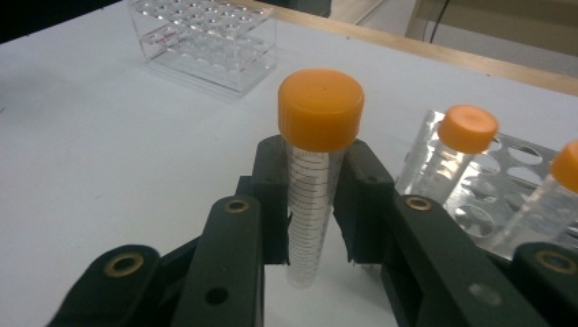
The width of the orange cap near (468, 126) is 2.0 centimetres.
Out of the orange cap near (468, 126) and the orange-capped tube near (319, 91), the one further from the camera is the orange cap.
